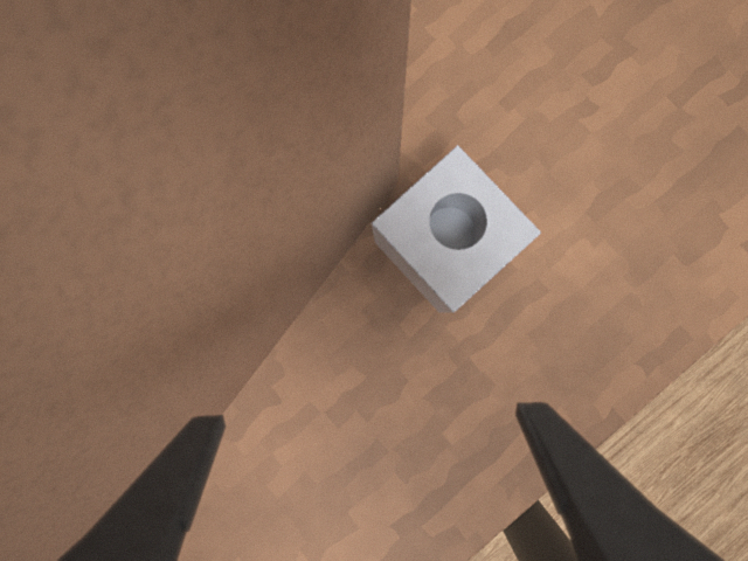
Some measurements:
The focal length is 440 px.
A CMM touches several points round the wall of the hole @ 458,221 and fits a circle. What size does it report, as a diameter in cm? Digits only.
3
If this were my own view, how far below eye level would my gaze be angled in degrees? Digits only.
86
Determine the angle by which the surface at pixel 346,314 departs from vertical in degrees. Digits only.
90
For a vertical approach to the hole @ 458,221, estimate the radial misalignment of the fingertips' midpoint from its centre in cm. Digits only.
8
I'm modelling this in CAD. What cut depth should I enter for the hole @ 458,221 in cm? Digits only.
3
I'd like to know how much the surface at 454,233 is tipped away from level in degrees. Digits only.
0
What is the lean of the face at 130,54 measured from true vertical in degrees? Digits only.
0
